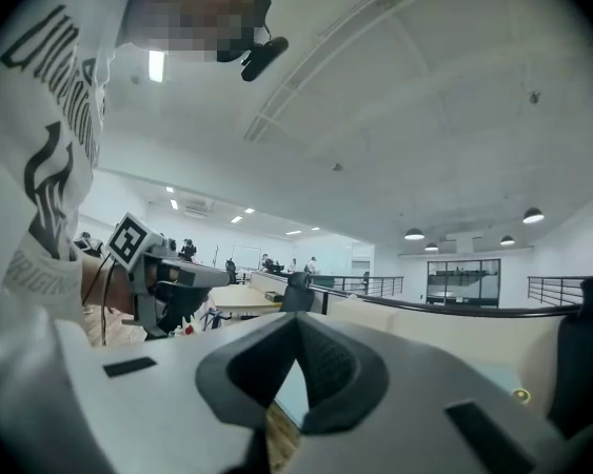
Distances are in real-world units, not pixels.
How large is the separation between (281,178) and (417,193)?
3.879 metres

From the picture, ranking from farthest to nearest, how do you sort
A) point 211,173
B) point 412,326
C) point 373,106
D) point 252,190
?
point 252,190 > point 211,173 > point 373,106 > point 412,326

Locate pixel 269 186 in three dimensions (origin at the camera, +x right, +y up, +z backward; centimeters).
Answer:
(-55.7, 101.8, -310.2)

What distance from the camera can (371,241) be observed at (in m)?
5.097

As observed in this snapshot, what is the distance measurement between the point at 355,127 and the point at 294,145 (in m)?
1.274

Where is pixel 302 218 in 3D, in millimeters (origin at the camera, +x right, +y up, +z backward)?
(148, 428, -3641)

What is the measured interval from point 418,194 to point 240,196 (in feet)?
15.583

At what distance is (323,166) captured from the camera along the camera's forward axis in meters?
3.631

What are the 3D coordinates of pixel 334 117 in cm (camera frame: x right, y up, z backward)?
(65.0, 204.5, -227.6)

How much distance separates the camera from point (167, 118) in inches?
80.25

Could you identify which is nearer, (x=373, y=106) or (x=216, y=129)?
(x=373, y=106)

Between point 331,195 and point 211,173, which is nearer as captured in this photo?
point 211,173

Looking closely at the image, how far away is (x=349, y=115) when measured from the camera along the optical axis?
2181 millimetres

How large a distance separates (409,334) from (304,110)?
3.129 metres

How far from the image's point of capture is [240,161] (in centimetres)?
274.0

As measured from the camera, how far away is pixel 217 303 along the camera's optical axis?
1.367 meters

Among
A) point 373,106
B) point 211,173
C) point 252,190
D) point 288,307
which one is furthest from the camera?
point 252,190

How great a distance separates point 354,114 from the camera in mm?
2135

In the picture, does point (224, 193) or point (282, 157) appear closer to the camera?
point (224, 193)

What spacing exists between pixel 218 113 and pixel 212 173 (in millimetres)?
1108

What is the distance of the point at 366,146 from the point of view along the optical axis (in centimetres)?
280.5

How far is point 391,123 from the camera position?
2148mm

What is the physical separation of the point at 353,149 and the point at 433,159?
6.039 feet
